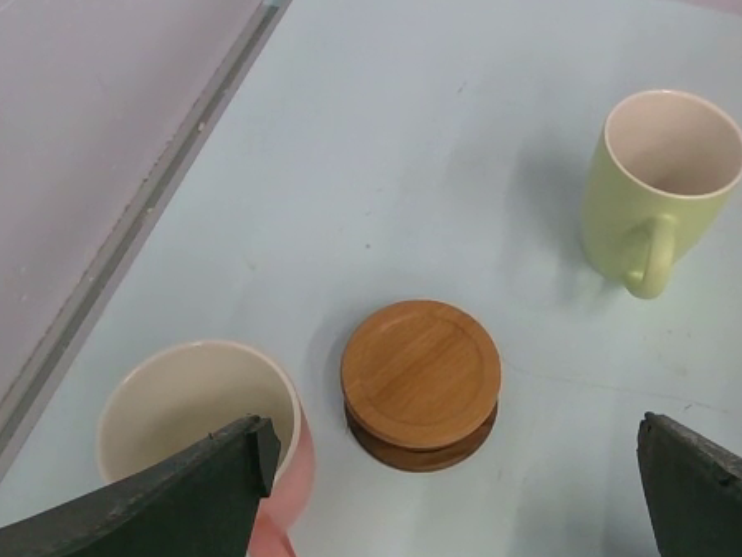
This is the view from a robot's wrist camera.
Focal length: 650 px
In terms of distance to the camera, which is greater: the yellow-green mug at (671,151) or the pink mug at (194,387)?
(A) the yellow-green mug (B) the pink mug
A
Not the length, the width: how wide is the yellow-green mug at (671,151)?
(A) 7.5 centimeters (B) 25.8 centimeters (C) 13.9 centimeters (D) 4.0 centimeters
A
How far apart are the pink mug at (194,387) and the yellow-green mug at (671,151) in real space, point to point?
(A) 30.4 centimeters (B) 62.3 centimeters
A
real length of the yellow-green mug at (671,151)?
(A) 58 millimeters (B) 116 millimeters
B
